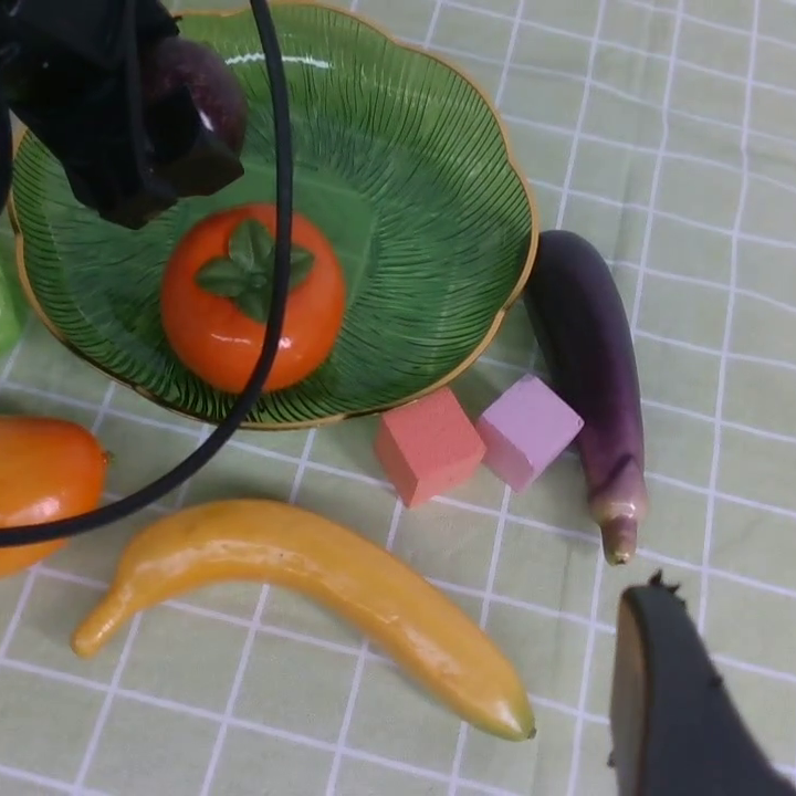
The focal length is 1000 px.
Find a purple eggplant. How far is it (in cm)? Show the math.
Position in the image: (578, 318)
Opposite edges: (551, 230), (641, 521)
Apparent size = √((641 - 551)² + (521 - 230)²) = 305 px
Actual size ≈ 15.0 cm
Distance = focal length · actual size / apparent size = 1000 · 15.0 / 305 = 49.2 cm
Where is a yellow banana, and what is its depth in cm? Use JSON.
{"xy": [230, 540], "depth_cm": 41.2}
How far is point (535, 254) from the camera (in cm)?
48.4
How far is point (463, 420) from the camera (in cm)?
44.6
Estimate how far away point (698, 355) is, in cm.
51.7
